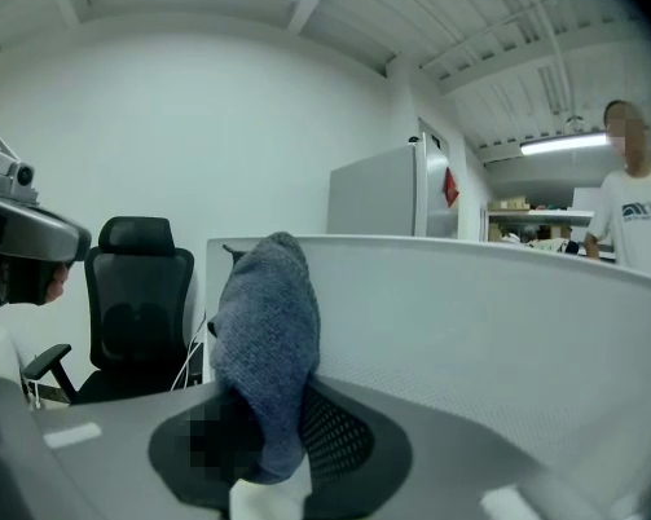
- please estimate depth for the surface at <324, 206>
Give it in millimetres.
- 1216mm
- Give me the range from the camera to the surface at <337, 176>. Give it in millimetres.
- 1064mm
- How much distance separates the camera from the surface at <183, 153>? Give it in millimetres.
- 775mm
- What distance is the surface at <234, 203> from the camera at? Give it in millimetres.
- 938mm
